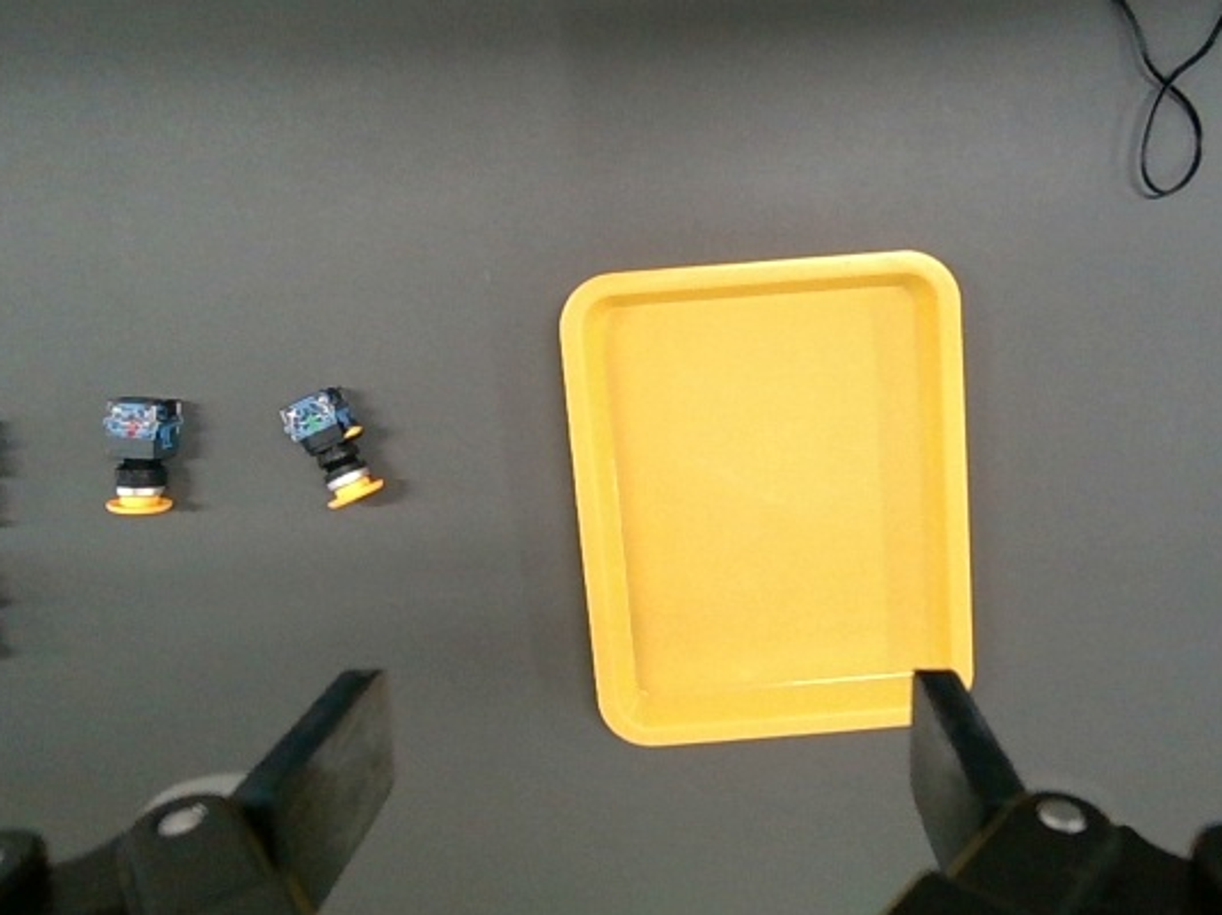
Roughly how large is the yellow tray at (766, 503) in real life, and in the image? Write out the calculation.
Actual size ≈ 33.5 cm
Edge pixels: (756, 261), (792, 735)
Size in the image = √((792 - 756)² + (735 - 261)²) = 475 px
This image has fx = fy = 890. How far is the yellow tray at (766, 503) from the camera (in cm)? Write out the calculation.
Depth = focal length · actual size / size in the image = 890 · 33.5 / 475 = 62.8 cm
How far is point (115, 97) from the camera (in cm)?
59.7
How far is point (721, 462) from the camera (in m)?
0.63
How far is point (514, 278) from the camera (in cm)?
61.3
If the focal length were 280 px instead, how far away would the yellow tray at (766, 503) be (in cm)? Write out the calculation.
Depth = focal length · actual size / size in the image = 280 · 33.5 / 475 = 19.7 cm
